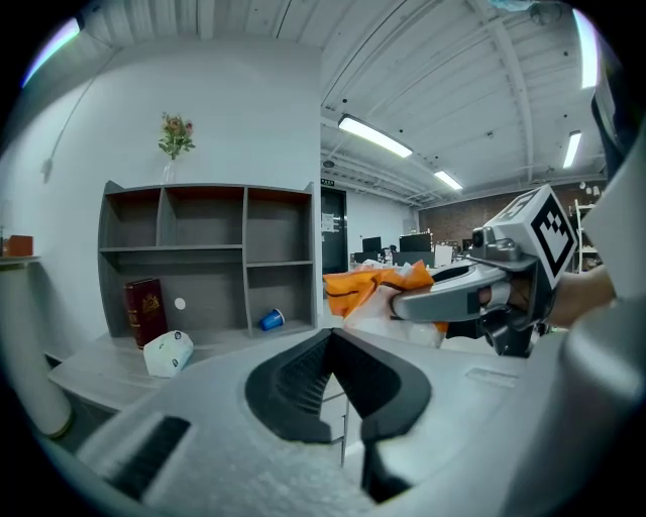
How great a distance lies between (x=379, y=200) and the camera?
4341 millimetres

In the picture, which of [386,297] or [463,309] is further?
[386,297]

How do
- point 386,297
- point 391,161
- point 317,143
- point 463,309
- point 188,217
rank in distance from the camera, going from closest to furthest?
point 463,309 → point 386,297 → point 188,217 → point 317,143 → point 391,161

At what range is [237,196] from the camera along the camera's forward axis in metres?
0.540

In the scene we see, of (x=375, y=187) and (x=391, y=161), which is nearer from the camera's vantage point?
(x=391, y=161)

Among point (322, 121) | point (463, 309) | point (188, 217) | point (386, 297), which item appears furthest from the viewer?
point (322, 121)

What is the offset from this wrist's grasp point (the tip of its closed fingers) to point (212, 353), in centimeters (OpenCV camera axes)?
(-36.9, 25.7, 26.2)

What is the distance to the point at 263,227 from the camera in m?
0.628

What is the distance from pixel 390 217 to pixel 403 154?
279.8cm

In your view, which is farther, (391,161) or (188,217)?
(391,161)

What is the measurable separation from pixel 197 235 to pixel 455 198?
5.952 metres

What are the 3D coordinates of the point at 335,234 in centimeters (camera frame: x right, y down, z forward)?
(24.6, -54.6, 366.8)

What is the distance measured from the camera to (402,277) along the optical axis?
136 millimetres

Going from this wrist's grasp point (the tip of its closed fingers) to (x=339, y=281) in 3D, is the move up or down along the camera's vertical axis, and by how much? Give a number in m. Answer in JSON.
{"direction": "up", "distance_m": 0.026}

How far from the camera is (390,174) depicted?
3109 mm

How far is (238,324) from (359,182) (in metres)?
4.052

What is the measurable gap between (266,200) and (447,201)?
18.537ft

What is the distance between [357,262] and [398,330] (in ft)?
11.742

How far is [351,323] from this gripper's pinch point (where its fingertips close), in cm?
2.8

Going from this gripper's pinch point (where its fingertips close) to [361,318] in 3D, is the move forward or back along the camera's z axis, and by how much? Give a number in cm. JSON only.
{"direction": "forward", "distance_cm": 2.4}

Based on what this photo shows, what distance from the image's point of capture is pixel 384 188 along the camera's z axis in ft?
13.136

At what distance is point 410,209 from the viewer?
16.345 ft

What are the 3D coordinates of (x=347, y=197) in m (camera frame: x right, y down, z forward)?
(0.592, -1.596, 3.883)

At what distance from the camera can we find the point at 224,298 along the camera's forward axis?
21.77 inches

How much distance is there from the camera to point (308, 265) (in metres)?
0.627

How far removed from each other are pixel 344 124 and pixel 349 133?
70.7 cm

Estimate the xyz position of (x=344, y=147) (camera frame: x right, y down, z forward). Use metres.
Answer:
(0.343, -1.959, 2.378)
